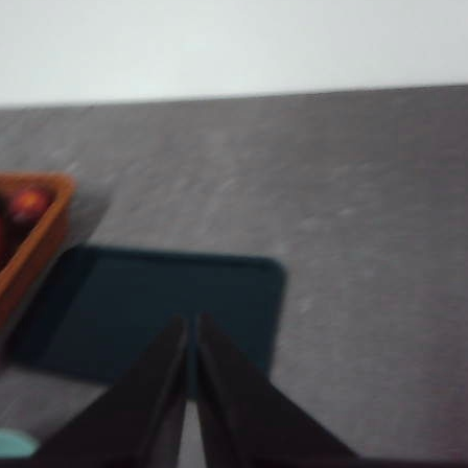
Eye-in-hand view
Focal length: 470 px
Operator: camera to the tray at (160, 307) distance pls
Robot: The depth is 481 millimetres.
Operator: Would the gripper have to move left or right to meet the tray at (160, 307)?
Robot: Left.
